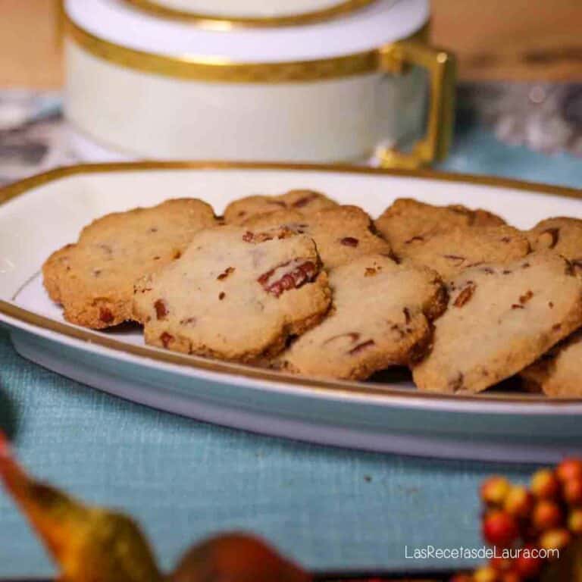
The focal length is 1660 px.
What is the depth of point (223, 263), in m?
0.549
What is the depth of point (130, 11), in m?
0.704
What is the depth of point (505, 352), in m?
0.507
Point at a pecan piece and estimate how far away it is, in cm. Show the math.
Location: (288, 276)
Edge pixels: (261, 285), (317, 267)
Apparent size = √((317 - 261)² + (285 - 267)²) = 59 px
Physical size ≈ 1.9 cm
Distance from the camera = focal length × physical size / apparent size = 1660 × 1.9 / 59 = 53.5 cm
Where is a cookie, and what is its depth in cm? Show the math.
Location: (235, 294)
Edge pixels: (135, 317), (326, 274)
Apparent size = √((326 - 135)² + (317 - 274)²) = 196 px
Physical size ≈ 6.3 cm
Distance from the camera = focal length × physical size / apparent size = 1660 × 6.3 / 196 = 53.4 cm
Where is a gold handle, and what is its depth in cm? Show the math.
Location: (438, 101)
Edge pixels: (420, 40), (424, 164)
Apparent size = √((424 - 420)² + (164 - 40)²) = 124 px
Physical size ≈ 5.2 cm
Distance from the camera = focal length × physical size / apparent size = 1660 × 5.2 / 124 = 69.6 cm
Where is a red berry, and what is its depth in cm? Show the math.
Location: (499, 528)
Edge pixels: (487, 514), (511, 542)
Apparent size = √((511 - 487)² + (542 - 514)²) = 37 px
Physical size ≈ 1.0 cm
Distance from the camera = focal length × physical size / apparent size = 1660 × 1.0 / 37 = 44.9 cm
